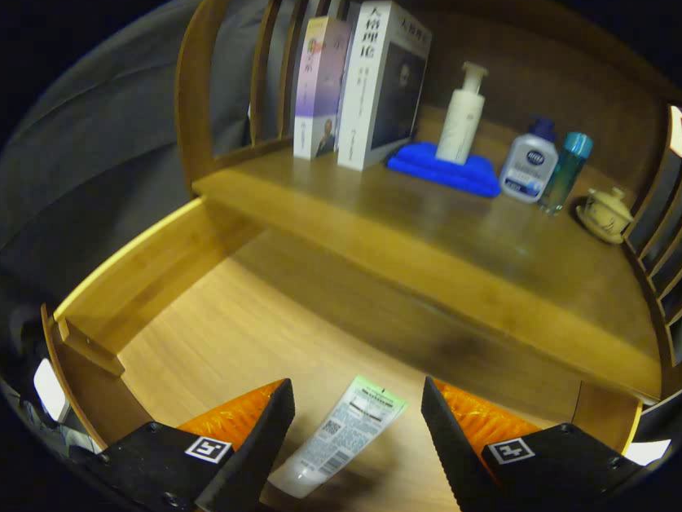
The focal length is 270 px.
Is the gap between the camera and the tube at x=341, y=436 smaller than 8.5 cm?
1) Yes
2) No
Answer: 2
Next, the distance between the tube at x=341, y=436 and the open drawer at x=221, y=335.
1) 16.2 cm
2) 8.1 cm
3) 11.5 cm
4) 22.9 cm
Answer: 1
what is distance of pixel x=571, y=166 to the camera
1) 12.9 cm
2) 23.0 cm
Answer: 2
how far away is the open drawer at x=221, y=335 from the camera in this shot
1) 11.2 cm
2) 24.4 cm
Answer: 2
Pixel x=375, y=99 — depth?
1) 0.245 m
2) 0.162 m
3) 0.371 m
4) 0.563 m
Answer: 1
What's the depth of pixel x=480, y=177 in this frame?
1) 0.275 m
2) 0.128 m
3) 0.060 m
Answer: 1
